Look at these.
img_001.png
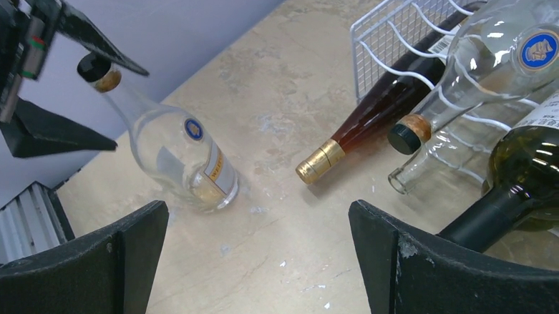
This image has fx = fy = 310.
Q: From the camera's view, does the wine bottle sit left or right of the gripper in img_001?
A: Left.
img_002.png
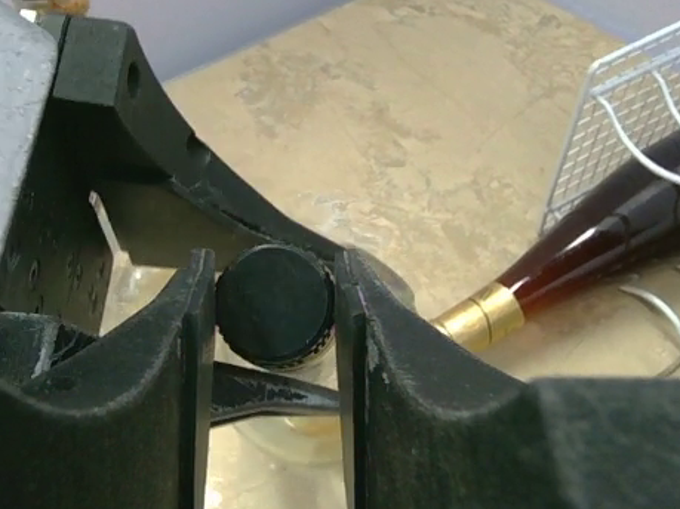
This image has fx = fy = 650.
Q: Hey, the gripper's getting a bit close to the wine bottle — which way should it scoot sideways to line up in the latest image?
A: Right.
